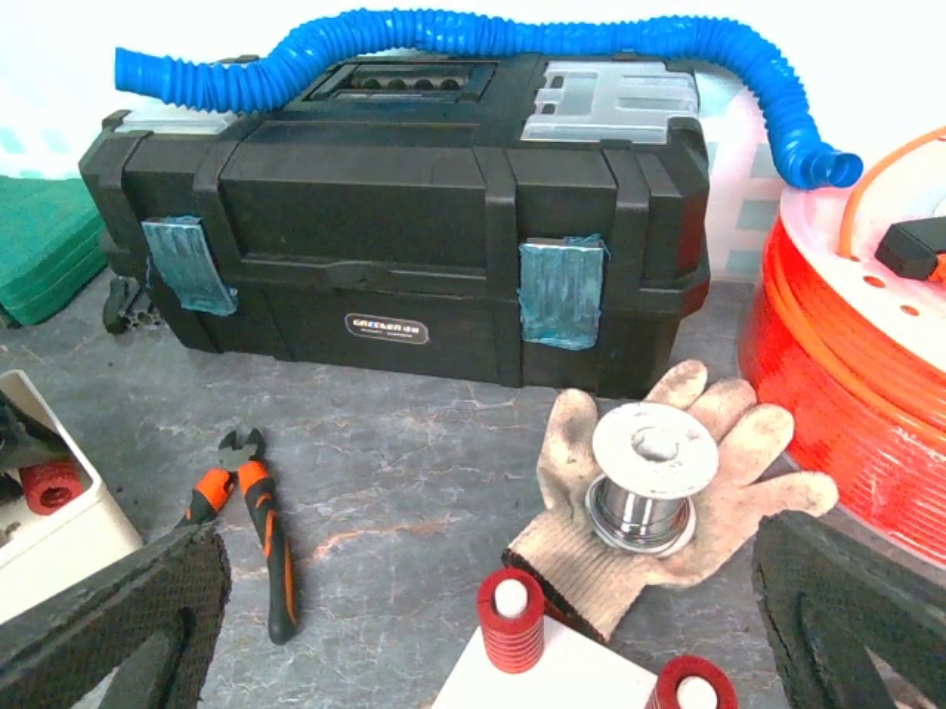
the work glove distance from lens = 0.302 metres.
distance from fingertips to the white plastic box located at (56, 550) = 0.304 metres.
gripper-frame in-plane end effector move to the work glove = 0.062 metres right, then 0.173 metres down.
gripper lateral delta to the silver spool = 0.093 metres right.
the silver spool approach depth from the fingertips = 0.174 metres.
